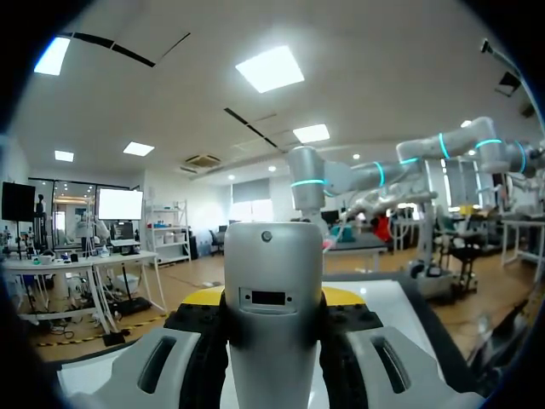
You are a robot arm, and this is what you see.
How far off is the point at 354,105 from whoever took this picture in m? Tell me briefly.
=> That's 2.23 metres.
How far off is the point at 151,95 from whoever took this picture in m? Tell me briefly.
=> That's 1.52 metres.
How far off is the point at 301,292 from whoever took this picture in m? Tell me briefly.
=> That's 0.07 metres.
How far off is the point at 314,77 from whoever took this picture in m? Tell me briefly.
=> That's 1.69 metres.
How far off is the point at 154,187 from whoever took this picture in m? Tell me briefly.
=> That's 4.08 metres.
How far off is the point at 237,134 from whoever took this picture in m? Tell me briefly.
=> That's 3.05 metres.
